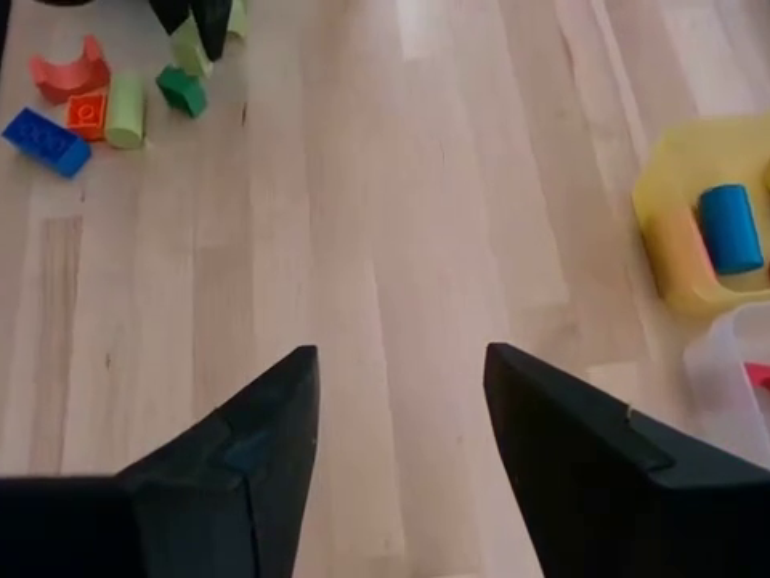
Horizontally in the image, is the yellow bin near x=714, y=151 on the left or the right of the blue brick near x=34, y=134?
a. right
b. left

a

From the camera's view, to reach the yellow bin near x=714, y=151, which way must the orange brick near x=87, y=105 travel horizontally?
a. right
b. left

a

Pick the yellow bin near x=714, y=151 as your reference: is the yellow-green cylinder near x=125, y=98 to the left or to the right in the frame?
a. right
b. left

b

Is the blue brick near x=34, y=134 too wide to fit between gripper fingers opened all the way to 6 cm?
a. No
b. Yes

a

